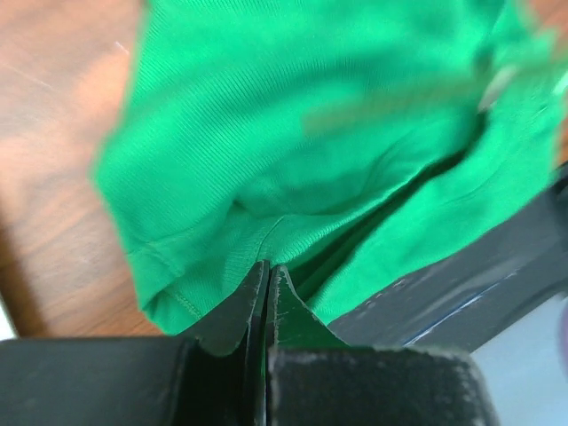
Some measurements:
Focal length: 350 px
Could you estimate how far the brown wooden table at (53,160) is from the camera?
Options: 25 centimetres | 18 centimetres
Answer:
18 centimetres
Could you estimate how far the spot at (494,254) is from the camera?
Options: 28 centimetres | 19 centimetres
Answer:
28 centimetres
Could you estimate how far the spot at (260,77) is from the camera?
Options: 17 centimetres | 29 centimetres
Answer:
17 centimetres
